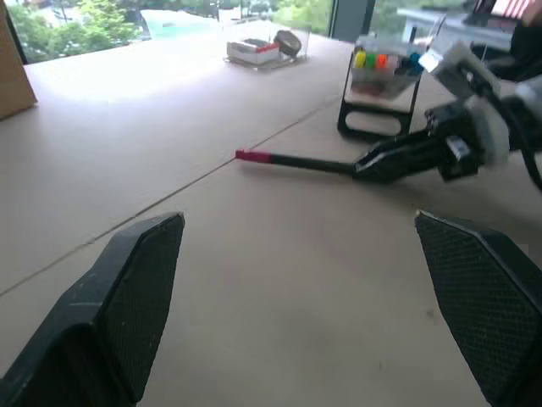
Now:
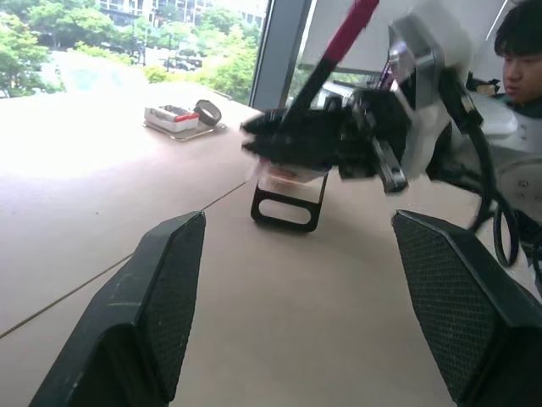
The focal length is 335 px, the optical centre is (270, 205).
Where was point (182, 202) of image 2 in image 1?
[269, 120]
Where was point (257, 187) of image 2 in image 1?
[344, 100]
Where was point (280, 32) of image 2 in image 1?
out of view
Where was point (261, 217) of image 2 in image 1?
[347, 130]
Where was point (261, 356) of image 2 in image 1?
[358, 239]
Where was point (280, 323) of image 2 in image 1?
[376, 214]
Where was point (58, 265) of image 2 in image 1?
[166, 168]
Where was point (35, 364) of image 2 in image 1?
hidden
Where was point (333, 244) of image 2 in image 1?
hidden
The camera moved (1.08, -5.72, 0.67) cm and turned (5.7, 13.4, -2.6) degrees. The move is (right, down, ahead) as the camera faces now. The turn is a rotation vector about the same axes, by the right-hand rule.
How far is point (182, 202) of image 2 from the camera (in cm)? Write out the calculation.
In image 1: (269, 120)
Lens distortion: small
With the camera's turn undone = (269, 120) rotated by (-5.7, -13.4, 2.6) degrees = (193, 151)
Disparity in y = 151 - 202 = -51 px
Pixels from centre = 151 - 205 = -54 px
Depth = (focal length · move down - pixels from centre · move ahead) / disparity = (335 · (-5.72) - (-54) · 0.67) / (-51) = (-1916.2 - (-36.18)) / (-51) = -1880.02 / (-51) = 36.9 cm
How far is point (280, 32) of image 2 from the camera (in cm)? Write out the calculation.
In image 1: out of view, so can't triangulate
Depth by eye ≈ 97.1 cm
